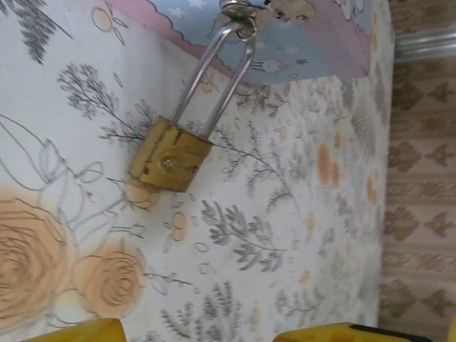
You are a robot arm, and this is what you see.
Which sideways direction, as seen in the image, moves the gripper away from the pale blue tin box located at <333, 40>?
left

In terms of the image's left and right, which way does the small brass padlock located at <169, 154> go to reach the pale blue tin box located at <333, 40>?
right

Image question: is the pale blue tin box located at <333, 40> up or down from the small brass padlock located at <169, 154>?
up

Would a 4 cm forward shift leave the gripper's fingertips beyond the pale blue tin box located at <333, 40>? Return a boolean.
false

